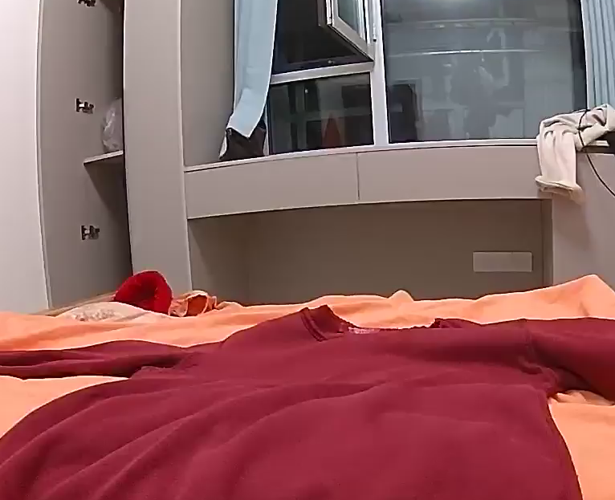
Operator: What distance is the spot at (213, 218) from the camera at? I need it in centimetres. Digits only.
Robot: 260.7
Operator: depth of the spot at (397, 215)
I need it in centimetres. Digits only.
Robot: 268.4
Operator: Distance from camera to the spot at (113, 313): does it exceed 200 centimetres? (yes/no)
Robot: No
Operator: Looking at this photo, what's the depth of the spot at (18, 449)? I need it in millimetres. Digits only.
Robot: 345
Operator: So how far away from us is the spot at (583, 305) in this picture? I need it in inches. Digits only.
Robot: 30.2
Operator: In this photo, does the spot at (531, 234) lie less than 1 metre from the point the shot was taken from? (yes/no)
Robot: No
